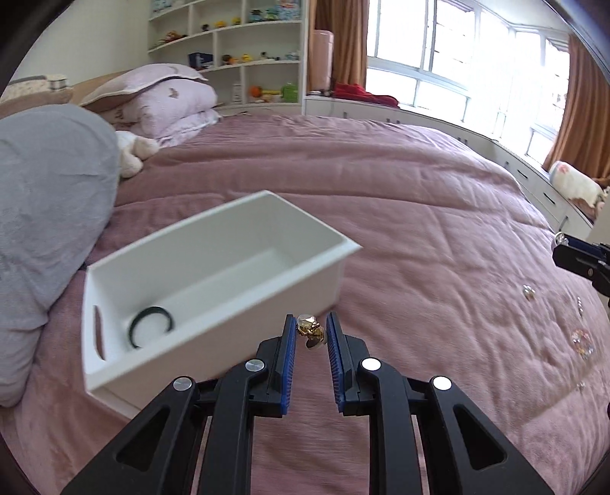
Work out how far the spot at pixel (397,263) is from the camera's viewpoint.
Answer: 335 mm
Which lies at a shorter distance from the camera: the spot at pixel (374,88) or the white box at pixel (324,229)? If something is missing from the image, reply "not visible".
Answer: the white box at pixel (324,229)
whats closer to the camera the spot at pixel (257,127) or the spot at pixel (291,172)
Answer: the spot at pixel (291,172)
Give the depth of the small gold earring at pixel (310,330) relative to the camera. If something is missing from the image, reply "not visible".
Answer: 117 mm
